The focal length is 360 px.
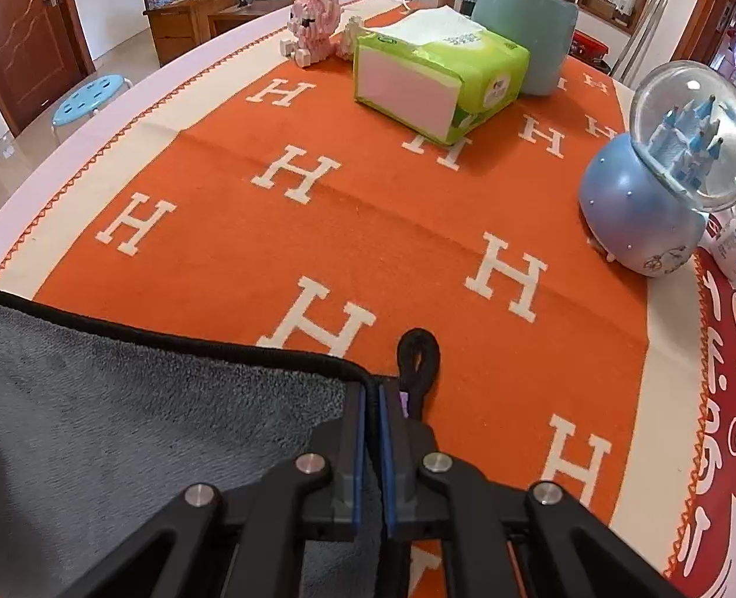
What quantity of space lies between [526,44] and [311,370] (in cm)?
33.5

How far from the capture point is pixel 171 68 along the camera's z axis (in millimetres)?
314

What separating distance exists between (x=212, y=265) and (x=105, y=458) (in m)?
0.120

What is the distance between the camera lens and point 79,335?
0.153 meters

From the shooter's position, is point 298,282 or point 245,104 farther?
point 245,104

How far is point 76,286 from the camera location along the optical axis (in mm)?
172

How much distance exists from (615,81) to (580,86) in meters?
0.162

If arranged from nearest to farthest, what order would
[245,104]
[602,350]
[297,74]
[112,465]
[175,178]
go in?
[112,465] < [602,350] < [175,178] < [245,104] < [297,74]

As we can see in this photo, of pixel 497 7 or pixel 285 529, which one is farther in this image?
pixel 497 7

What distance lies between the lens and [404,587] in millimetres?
109

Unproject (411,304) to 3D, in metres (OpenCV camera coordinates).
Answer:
(0.022, 0.003, 0.182)

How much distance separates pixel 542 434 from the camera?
15.2cm

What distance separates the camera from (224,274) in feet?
0.602

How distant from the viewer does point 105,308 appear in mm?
168

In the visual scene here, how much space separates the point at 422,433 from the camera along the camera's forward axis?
0.307 ft

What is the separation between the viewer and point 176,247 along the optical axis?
0.190m

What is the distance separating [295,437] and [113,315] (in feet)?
0.417

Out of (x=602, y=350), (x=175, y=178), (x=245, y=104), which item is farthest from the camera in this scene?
(x=245, y=104)

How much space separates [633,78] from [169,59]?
2598 millimetres

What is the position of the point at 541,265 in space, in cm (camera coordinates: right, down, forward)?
(10.6, -2.0, 20.1)

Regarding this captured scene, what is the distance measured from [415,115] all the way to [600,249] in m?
0.167

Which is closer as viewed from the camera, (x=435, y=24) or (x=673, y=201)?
(x=673, y=201)

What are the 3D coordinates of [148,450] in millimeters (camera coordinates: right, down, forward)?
(-101, 70, 132)
